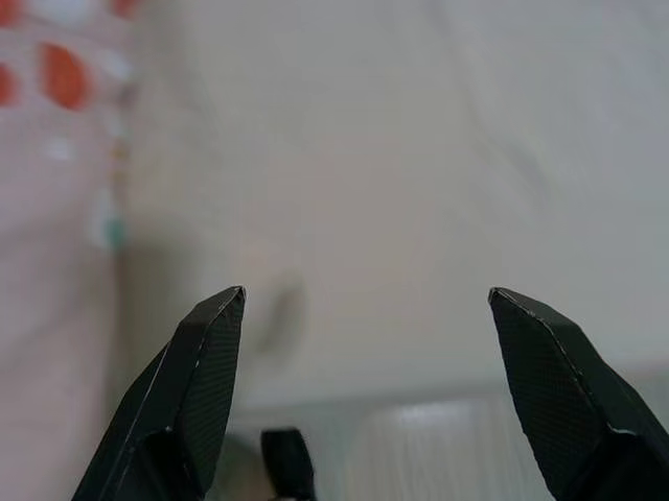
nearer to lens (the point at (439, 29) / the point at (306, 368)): the point at (306, 368)
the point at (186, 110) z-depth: 0.330 meters
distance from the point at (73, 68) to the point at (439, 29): 0.288 meters
